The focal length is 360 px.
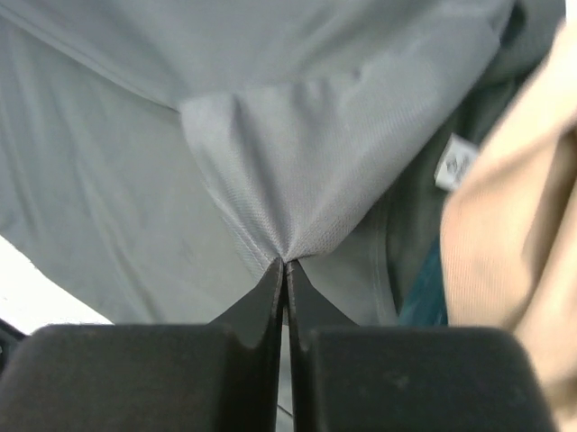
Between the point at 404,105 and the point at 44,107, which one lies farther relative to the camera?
the point at 44,107

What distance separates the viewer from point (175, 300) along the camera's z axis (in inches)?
11.87

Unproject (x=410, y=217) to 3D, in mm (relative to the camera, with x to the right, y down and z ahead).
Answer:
(75, -2, 217)

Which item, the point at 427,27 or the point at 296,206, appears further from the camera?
the point at 427,27

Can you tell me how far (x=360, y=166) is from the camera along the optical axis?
17.1cm

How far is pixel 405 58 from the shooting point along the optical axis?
0.625ft

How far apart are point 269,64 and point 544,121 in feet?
0.643

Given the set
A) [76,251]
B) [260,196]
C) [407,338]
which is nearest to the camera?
[407,338]

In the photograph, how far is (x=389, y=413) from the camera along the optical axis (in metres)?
0.029

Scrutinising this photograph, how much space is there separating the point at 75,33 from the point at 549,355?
1.361 ft

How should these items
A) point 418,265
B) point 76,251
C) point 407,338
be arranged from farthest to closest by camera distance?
1. point 76,251
2. point 418,265
3. point 407,338

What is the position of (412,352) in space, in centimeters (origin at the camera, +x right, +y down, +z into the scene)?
(1.1, 1.2, 3.2)

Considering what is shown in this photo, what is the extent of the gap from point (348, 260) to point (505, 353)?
0.672 feet

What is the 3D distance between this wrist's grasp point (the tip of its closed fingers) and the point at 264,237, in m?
0.021

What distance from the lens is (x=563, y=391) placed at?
101 mm

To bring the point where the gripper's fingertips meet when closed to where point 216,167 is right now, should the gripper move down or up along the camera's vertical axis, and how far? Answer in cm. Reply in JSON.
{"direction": "up", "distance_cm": 4.9}

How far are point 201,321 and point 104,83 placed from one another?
0.229 metres

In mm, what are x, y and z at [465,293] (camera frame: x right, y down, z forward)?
(56, 24, 112)

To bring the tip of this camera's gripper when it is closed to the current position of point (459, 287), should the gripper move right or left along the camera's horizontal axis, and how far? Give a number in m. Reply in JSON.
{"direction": "right", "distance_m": 0.056}

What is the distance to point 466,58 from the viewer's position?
6.92 inches

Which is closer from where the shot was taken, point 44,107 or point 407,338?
point 407,338

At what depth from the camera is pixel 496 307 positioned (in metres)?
0.109

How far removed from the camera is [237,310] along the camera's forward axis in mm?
90

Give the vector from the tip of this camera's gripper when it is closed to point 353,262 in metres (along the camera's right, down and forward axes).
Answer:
(0.044, 0.009, 0.085)

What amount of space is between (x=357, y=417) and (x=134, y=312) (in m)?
0.336

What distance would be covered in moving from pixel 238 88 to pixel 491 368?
0.847ft

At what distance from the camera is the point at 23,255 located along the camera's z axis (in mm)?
388
